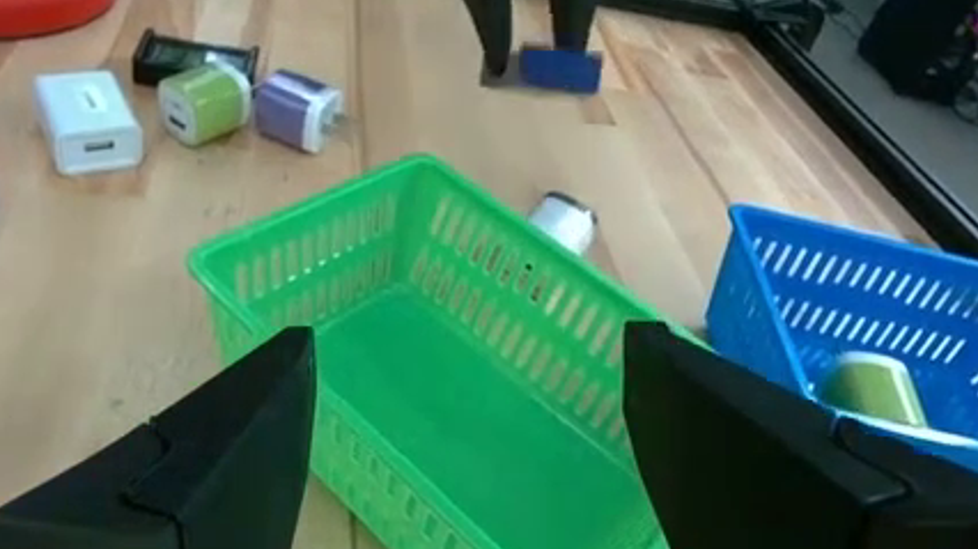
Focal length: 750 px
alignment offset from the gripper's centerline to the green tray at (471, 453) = right: 0.4 inches; down: 4.2 inches
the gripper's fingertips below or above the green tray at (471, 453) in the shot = above
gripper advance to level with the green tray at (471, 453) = 4.7 inches
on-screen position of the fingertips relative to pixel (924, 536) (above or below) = above
